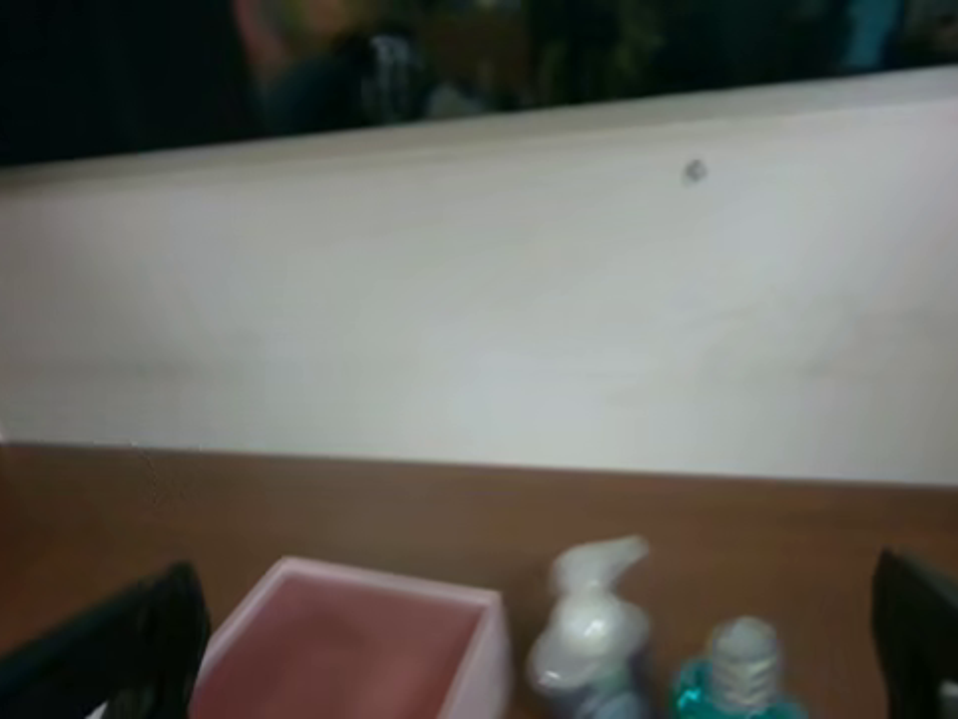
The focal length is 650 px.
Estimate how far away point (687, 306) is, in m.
0.643
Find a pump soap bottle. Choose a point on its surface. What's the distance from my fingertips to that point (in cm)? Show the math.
Where the fingertips would meet: pixel (513, 595), depth ≈ 9.5 cm
Pump soap bottle: pixel (589, 662), depth ≈ 39.8 cm
Ahead = object depth - fingertip depth = 39.8 - 9.5 = 30.3 cm
Right of the fingertips ≈ 4.6 cm
Down from the fingertips ≈ 15.3 cm
Distance = √(ahead² + right² + down²) = √(30.3² + 4.6² + 15.3²) = 34.3 cm
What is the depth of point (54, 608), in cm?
64.7
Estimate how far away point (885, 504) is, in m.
0.644
